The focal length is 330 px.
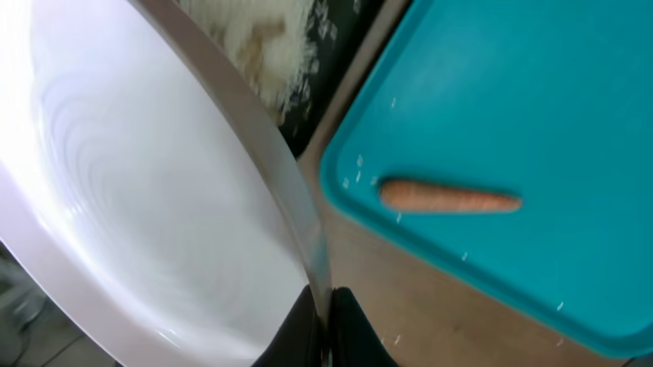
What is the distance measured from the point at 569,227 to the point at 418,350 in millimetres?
207

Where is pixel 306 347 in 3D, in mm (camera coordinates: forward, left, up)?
(61, 4, -30)

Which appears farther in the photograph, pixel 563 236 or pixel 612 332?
pixel 612 332

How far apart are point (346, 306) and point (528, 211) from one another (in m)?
0.297

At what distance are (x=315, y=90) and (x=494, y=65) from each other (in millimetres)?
145

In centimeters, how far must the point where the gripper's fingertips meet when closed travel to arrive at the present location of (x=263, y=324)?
3.9

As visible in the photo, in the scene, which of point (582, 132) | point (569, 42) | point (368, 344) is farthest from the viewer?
point (582, 132)

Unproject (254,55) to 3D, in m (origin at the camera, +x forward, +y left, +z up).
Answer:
(0.259, 0.057, 0.101)

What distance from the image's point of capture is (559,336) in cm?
36.7

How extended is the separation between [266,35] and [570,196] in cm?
30.3

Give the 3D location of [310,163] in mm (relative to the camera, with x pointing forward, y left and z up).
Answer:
(300, 15, 19)

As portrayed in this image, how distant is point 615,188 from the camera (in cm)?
29.9

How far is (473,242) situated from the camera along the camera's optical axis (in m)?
0.324

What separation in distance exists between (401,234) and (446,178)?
6.7 centimetres

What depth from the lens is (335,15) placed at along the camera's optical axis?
25.4 cm

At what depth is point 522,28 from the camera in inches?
10.02

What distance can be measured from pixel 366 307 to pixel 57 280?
0.283 meters

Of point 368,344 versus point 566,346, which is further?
point 566,346

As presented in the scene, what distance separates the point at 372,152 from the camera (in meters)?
0.294

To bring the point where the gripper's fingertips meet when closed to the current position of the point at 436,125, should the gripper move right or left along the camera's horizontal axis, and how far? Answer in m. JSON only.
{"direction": "right", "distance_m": 0.094}

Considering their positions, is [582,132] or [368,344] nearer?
[368,344]

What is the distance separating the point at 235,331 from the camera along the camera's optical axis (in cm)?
13.5

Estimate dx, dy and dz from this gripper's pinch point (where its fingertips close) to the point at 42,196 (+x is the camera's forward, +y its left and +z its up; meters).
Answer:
(0.040, 0.117, 0.029)

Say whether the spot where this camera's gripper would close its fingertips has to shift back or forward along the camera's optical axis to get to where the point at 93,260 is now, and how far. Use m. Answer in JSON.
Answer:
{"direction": "forward", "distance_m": 0.053}

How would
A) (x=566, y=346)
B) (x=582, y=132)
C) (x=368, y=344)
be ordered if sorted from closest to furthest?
1. (x=368, y=344)
2. (x=582, y=132)
3. (x=566, y=346)

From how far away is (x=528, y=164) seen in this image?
294mm

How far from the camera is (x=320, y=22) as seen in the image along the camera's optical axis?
0.256 metres
